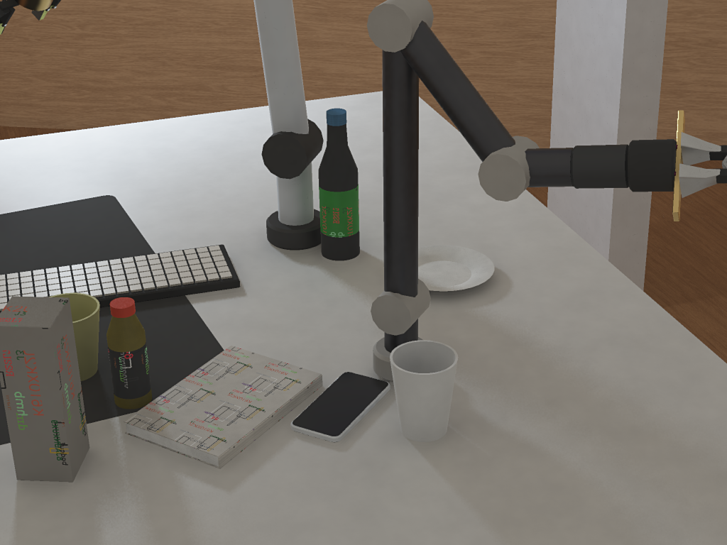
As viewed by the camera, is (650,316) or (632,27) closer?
(650,316)

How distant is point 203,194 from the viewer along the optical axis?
2258 millimetres

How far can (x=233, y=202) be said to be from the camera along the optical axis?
7.291 feet

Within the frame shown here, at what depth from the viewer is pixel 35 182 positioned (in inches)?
91.29

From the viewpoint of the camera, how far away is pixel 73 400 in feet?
4.933

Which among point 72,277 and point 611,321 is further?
point 72,277

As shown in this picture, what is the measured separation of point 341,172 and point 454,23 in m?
2.805

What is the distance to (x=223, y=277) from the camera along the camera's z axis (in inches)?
76.13

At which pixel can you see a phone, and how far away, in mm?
(340,406), 1627 mm

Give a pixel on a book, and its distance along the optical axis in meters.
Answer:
(223, 406), 1.617 meters

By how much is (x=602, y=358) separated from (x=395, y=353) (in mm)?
327

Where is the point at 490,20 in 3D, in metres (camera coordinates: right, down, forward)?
(0.448, -0.885, 4.608)

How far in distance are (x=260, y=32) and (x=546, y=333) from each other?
0.607 meters

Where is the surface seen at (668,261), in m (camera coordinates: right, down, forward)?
(0.921, -0.033, 3.958)

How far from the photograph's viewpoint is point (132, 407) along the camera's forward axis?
5.400 ft

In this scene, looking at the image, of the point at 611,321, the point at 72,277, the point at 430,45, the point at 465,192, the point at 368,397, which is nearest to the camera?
the point at 430,45

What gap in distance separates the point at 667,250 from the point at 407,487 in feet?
8.867

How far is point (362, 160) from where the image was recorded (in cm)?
238.4

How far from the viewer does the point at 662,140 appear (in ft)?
4.650
